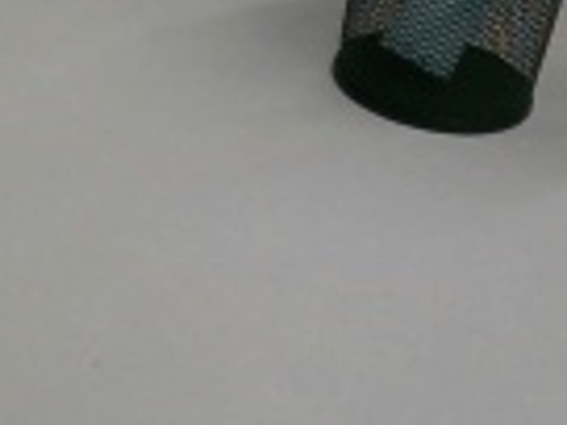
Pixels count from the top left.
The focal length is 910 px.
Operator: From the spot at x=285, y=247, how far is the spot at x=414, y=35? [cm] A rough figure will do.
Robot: ~11cm
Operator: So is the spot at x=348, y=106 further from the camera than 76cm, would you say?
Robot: no
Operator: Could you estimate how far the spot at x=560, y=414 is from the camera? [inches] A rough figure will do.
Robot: ~9in
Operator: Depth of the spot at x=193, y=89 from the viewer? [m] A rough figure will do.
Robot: ~0.35m
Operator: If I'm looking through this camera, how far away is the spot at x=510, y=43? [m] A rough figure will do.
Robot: ~0.33m
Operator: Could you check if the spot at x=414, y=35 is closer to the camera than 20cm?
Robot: no
